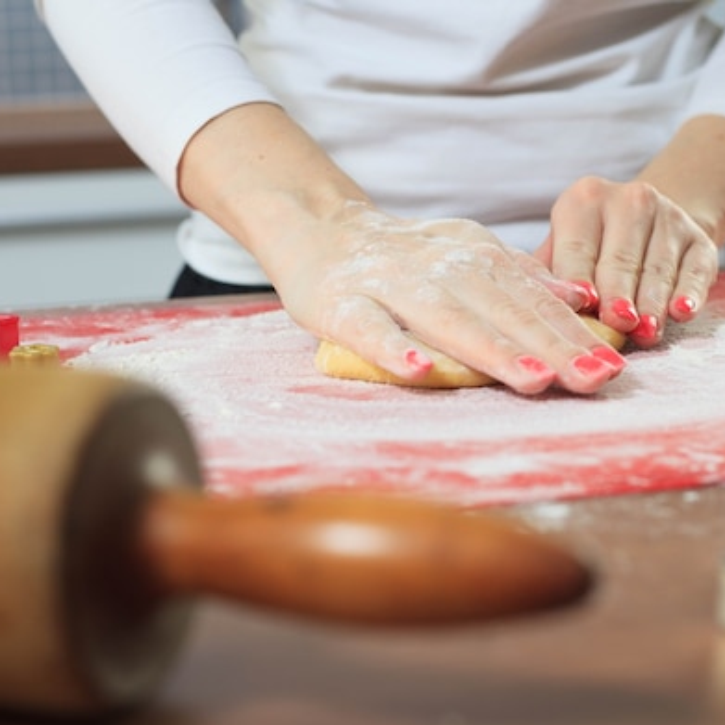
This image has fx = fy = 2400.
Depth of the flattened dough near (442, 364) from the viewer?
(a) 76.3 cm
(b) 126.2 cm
b
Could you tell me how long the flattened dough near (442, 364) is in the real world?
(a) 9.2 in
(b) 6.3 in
b
